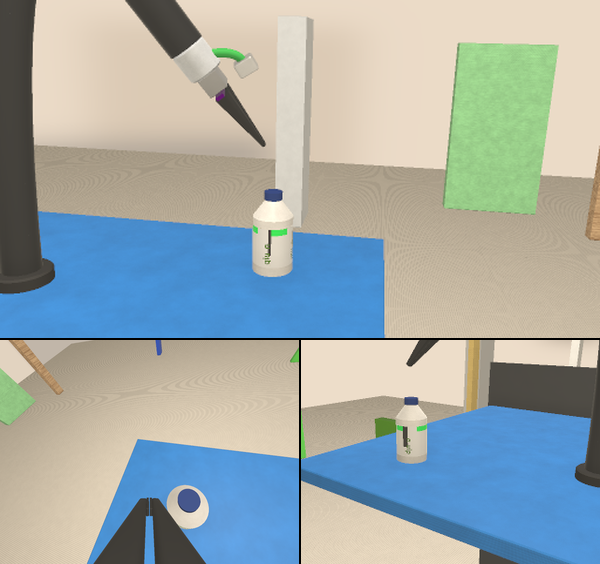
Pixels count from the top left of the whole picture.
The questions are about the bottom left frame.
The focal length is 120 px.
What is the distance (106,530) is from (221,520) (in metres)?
0.26

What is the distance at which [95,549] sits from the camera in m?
0.28

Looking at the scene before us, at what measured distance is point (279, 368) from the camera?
168.1cm

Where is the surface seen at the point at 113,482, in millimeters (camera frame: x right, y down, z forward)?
(-359, 301, 1246)

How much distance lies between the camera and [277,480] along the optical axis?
0.28 metres

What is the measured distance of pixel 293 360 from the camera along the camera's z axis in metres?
1.68

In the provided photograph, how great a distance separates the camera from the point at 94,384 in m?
2.44

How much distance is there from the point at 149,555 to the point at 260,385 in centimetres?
220.6

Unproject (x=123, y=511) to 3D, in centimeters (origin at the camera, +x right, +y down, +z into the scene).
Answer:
(-6.5, 14.8, 30.8)

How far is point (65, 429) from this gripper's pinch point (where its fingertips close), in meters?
2.16

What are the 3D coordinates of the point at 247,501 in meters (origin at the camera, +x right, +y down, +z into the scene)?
(0.212, 0.109, 0.271)

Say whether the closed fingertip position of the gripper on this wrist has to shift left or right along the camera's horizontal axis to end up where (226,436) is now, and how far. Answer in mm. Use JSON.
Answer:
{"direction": "right", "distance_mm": 786}

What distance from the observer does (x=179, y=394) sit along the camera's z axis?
70.45 inches

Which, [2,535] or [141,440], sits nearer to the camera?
[141,440]

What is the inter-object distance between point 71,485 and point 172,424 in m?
1.31

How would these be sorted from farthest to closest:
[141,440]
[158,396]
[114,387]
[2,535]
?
[114,387], [158,396], [2,535], [141,440]

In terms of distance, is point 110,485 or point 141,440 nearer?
point 141,440

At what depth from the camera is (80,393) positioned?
2355mm

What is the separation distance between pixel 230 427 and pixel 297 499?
1.26 m

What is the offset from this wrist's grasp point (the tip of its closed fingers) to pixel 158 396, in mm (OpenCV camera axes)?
(138, -858, 1729)

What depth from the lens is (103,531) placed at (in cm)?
29.3

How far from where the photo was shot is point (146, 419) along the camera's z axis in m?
1.63

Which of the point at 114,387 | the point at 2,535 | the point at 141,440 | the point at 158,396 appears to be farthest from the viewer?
the point at 114,387

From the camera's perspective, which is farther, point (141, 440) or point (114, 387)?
point (114, 387)

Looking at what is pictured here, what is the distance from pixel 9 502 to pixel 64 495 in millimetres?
665

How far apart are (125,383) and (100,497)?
6.469 ft

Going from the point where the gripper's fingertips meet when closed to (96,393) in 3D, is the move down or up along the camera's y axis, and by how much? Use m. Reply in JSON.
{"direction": "up", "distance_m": 1.090}
